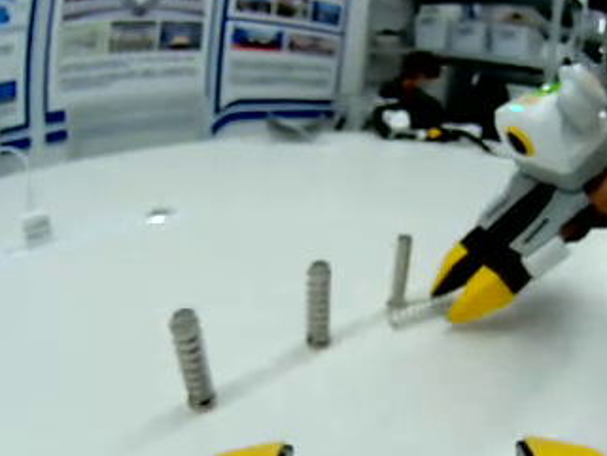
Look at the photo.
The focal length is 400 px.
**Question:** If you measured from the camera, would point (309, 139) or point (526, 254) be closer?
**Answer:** point (526, 254)

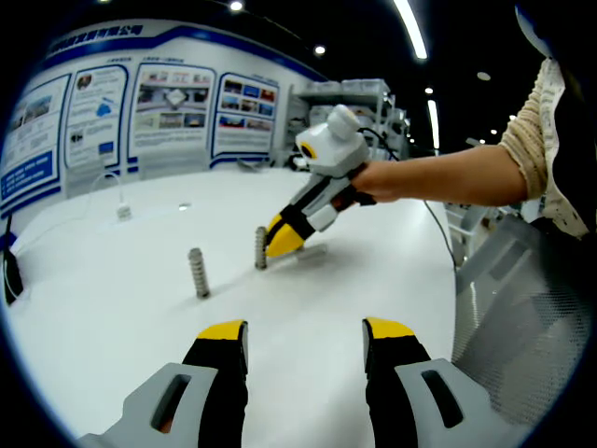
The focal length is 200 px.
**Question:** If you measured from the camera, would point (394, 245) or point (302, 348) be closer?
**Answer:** point (302, 348)

